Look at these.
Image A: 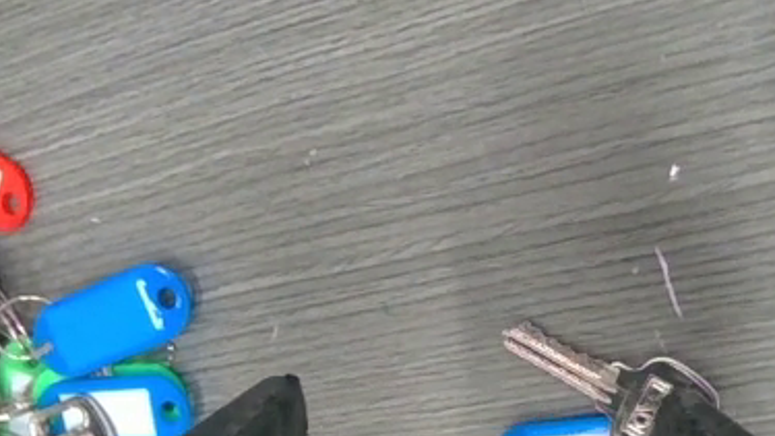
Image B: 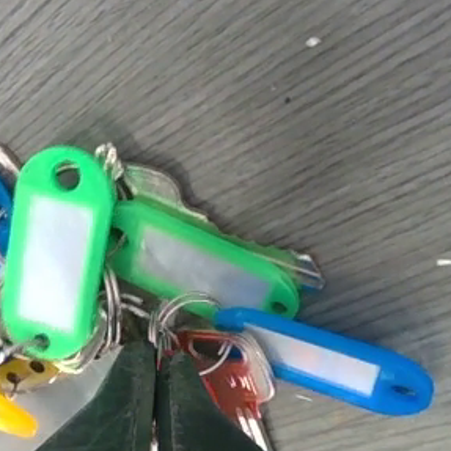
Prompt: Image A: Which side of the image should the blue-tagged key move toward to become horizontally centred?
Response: right

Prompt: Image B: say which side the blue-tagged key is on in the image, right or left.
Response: right

